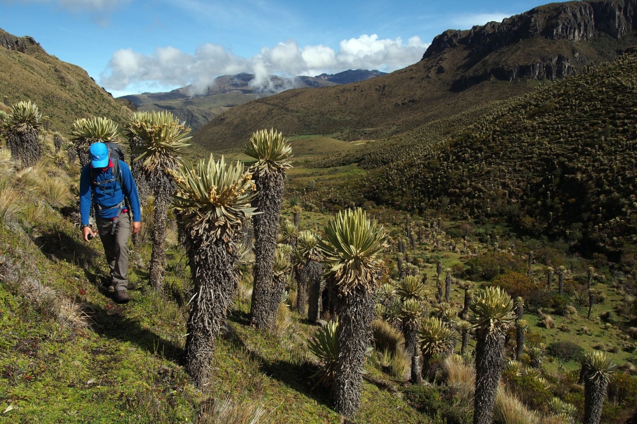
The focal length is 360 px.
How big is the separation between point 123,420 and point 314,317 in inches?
285

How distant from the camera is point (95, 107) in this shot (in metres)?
57.2

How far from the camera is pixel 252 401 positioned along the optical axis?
4172 mm

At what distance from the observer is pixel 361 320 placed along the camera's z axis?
5.41 m

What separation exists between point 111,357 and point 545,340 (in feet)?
64.1

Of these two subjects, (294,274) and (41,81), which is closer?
(294,274)

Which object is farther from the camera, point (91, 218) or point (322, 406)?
point (91, 218)

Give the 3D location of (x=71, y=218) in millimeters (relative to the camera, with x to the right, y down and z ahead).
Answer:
(-4919, 139, 7172)

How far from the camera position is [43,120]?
12.1 meters

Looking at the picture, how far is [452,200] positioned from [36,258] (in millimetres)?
37543

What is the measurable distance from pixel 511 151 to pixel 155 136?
127 feet

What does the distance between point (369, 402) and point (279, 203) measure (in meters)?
4.15

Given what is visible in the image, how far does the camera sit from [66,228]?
6305mm

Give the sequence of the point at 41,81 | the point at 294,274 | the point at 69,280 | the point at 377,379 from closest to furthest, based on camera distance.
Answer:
the point at 69,280
the point at 377,379
the point at 294,274
the point at 41,81

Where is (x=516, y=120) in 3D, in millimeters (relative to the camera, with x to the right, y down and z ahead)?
(22603, -10488, 41031)

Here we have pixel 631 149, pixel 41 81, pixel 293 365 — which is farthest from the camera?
pixel 41 81

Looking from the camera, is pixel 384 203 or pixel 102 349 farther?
pixel 384 203

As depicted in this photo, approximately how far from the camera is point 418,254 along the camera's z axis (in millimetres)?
28234

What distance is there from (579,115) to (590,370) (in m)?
34.6

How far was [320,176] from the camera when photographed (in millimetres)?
68062

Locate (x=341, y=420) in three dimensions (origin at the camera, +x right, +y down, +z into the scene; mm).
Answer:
(340, 3038, 5227)

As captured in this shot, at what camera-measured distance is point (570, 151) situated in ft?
107

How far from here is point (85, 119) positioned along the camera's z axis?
8.08 m
